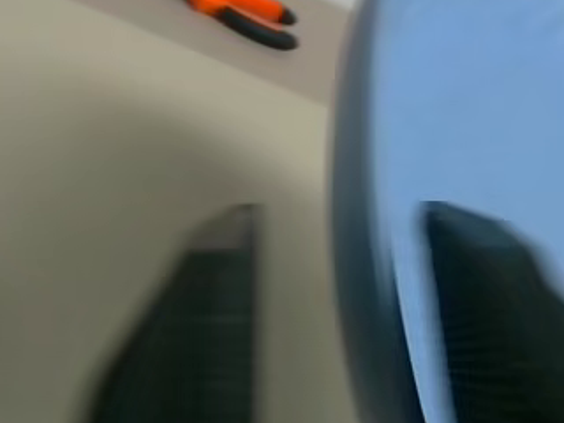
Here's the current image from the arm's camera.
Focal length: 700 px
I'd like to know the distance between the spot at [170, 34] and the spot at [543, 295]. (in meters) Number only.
0.431

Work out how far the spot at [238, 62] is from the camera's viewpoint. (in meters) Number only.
0.494

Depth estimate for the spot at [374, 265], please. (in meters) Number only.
0.092

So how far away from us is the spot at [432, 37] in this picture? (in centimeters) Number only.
14.7

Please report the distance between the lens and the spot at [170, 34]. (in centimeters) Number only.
47.2

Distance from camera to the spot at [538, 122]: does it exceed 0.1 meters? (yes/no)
yes

